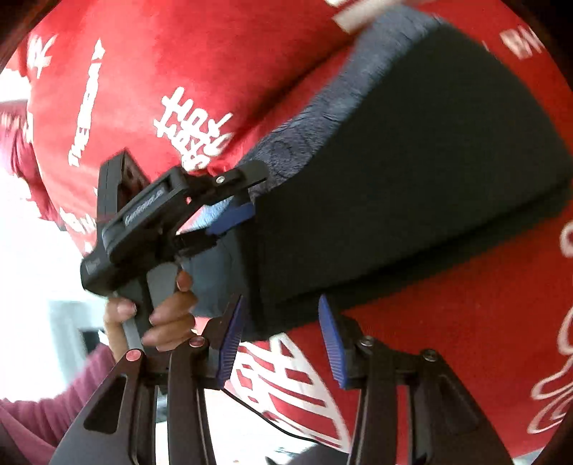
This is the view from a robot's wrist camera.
I'm trying to figure out if the pants located at column 412, row 186 or the spot at pixel column 323, row 143 is closer to the camera. Which? Answer: pants located at column 412, row 186
For the spot at pixel column 300, row 239 and the spot at pixel column 174, row 359, whose distance to the camera is larger? Answer: spot at pixel column 300, row 239
The spot at pixel column 420, row 167 or the spot at pixel column 283, row 62: which one is farther away from the camera? Answer: spot at pixel column 283, row 62
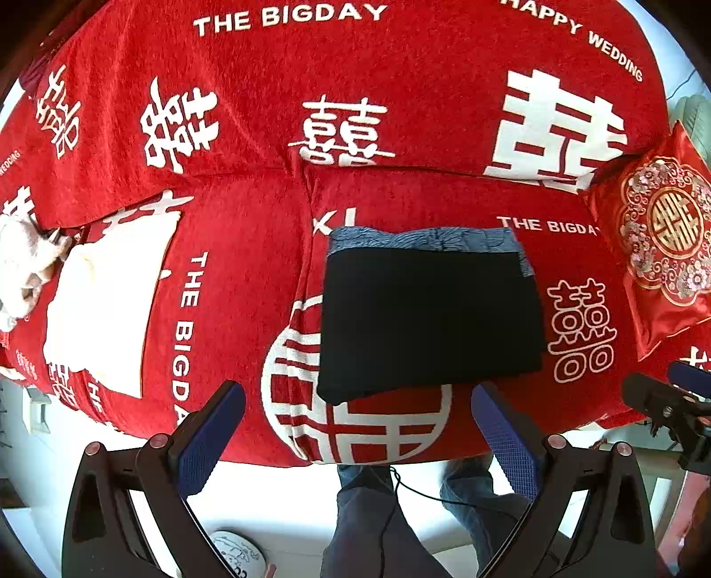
I'm trying to figure out if the black pants located at column 429, row 318 or the red sofa cover located at column 249, row 248 is closer to the camera. Which? Answer: black pants
For the spot at pixel column 551, row 198 and the spot at pixel column 526, row 379, whose distance to the camera is larger? Answer: spot at pixel column 551, row 198
The spot at pixel column 139, row 265 or the spot at pixel column 205, row 185: which one is farther away from the camera? Answer: spot at pixel column 205, row 185
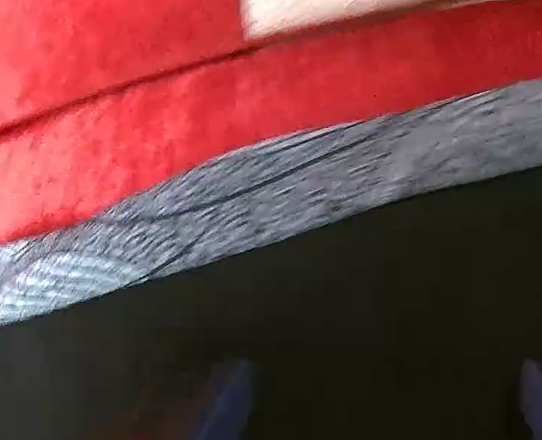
I'm trying to figure out if the spot at pixel column 95, row 244 or the spot at pixel column 435, row 256 is closer to the camera. Which? Answer: spot at pixel column 435, row 256
For the spot at pixel column 190, row 13 and the spot at pixel column 225, row 127, whose distance to the camera is larger? Answer: spot at pixel column 225, row 127
The spot at pixel column 192, row 213 or the spot at pixel column 268, row 86: which one is farther away from the camera? Answer: spot at pixel column 268, row 86
